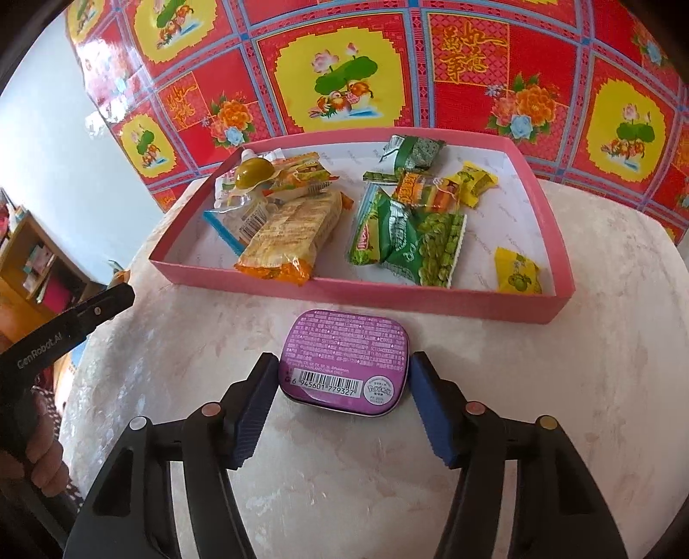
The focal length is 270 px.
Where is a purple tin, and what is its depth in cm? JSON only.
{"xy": [343, 361], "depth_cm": 11.3}
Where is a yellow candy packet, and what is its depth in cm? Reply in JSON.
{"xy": [517, 272], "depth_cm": 12.0}
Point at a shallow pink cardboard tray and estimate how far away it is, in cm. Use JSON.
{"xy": [513, 216], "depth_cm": 16.4}
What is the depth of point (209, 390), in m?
0.13
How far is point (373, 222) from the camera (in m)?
0.14
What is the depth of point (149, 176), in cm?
31.0
